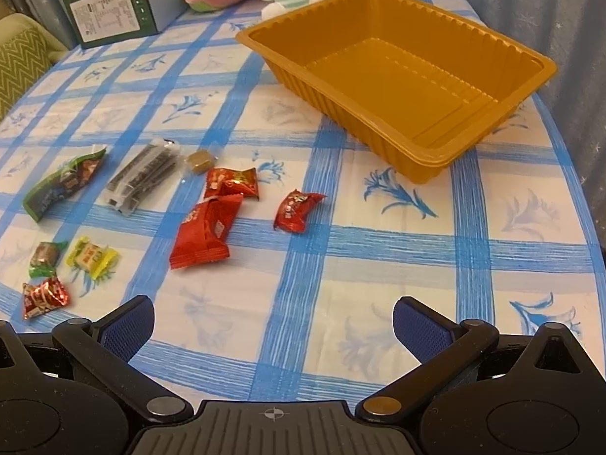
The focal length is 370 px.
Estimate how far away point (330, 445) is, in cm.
4.8
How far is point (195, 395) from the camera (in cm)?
21.1
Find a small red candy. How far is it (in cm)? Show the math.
Position in the image: (220, 180)
Endpoints: (206, 182), (258, 183)
Size in the image = √((258 - 206)² + (183 - 182)²) = 52 px
True size ≈ 4.5 cm
Depth = focal length · true size / size in the image = 370 · 4.5 / 52 = 32.0 cm
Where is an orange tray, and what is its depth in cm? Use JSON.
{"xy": [412, 77], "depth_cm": 37.6}
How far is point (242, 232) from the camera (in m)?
0.289
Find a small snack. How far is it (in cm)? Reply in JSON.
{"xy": [201, 235], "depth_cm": 26.3}
